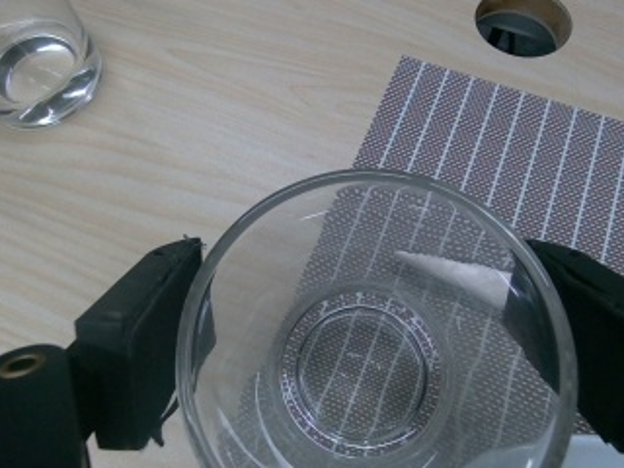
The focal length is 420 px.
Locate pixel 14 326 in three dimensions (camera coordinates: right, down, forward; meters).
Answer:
(-0.128, 0.040, 0.183)

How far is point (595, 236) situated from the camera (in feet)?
0.585

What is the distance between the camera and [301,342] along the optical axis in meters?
0.158

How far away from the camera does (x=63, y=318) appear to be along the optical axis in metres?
0.182

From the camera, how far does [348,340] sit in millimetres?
160

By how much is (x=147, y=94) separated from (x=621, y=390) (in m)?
0.228

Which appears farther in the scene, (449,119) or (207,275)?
(449,119)

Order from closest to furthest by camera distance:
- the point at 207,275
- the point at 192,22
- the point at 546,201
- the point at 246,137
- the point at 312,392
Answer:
the point at 207,275 → the point at 312,392 → the point at 546,201 → the point at 246,137 → the point at 192,22

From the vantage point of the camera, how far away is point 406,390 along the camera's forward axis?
0.150 m

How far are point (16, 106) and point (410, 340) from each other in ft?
0.693

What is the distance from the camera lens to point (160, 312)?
0.071m

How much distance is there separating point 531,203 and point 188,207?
6.12 inches

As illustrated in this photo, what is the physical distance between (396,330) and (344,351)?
0.84 inches

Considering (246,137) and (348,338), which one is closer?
(348,338)

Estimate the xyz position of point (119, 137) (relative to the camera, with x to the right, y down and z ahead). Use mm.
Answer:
(-96, -48, 213)

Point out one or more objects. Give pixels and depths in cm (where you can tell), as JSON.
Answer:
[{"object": "clear drinking glass", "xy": [377, 330]}, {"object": "striped placemat", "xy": [582, 166], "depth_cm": 19.0}]

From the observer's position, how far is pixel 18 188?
20.7 centimetres

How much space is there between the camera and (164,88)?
222mm
